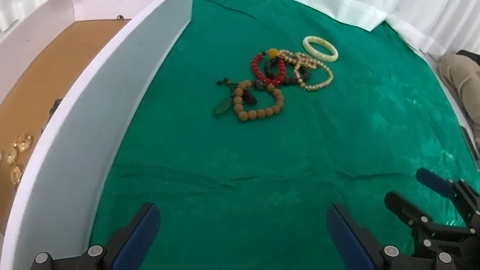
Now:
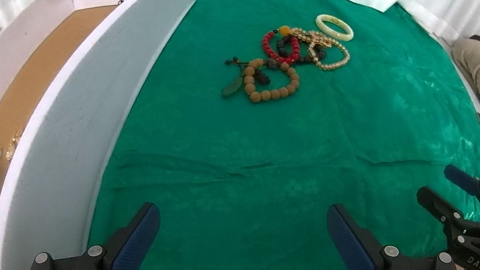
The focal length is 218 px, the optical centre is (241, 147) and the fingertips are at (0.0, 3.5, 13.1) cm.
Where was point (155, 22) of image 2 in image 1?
[155, 43]
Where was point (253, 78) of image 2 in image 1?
[242, 98]
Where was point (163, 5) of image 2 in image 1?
[162, 26]
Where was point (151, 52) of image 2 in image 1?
[150, 69]
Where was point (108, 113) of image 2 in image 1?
[111, 126]
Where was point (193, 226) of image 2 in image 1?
[188, 232]
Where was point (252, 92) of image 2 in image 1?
[240, 112]
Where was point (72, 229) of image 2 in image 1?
[75, 231]
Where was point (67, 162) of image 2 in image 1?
[76, 171]
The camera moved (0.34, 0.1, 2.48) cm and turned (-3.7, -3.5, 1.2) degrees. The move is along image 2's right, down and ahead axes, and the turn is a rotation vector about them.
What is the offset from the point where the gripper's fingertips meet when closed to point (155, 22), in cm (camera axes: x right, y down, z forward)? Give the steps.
Same point in image 1: (155, 43)
Lens distortion: too large to triangulate
Estimated depth ≈ 21.8 cm
Right of the camera ≈ -10.4 cm
Down from the camera ≈ -15.0 cm
Offset = (right, down, depth) − fingertips = (-10.4, -15.0, 21.8) − (0.0, 3.5, 13.1) = (-10.4, -18.5, 8.7) cm
Would closing now pinch that exact spot? no
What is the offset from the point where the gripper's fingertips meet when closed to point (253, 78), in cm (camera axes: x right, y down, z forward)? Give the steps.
Same point in image 1: (242, 98)
Lens distortion: small
Corrected for the turn = (242, 98) rotated by (3.7, 3.5, -1.2) degrees = (254, 83)
Parallax in y = 83 − 78 = 5 px, too small to triangulate
Estimated depth ≈ 25.3 cm
Right of the camera ≈ 1.5 cm
Down from the camera ≈ -8.3 cm
Offset = (right, down, depth) − fingertips = (1.5, -8.3, 25.3) − (0.0, 3.5, 13.1) = (1.5, -11.8, 12.2) cm
Would closing now pinch that exact spot? no
